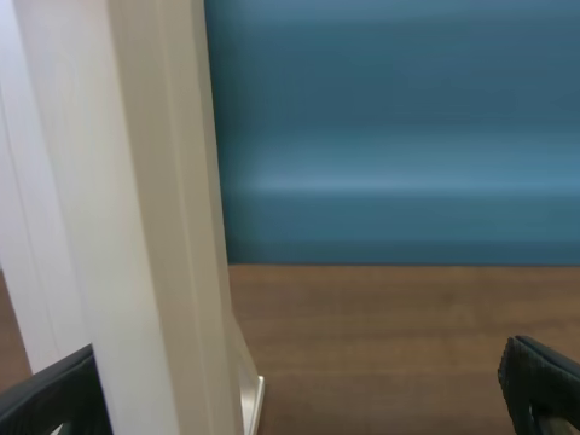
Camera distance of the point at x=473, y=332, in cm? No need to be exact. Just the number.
33
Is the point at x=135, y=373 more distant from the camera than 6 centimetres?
yes
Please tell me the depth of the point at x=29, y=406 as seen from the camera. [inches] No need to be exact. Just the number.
3
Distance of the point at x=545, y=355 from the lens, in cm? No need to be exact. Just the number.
8
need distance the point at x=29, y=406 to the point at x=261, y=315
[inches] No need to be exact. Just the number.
12
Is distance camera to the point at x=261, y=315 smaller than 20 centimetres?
no
